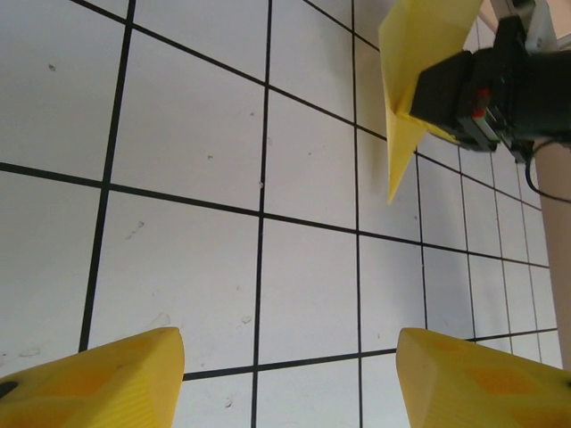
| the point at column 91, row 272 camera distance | 17.5 cm |
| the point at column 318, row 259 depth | 27.1 cm |
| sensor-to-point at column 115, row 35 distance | 20.1 cm |
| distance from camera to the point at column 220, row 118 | 23.6 cm |
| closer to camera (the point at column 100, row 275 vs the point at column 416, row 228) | the point at column 100, row 275 |
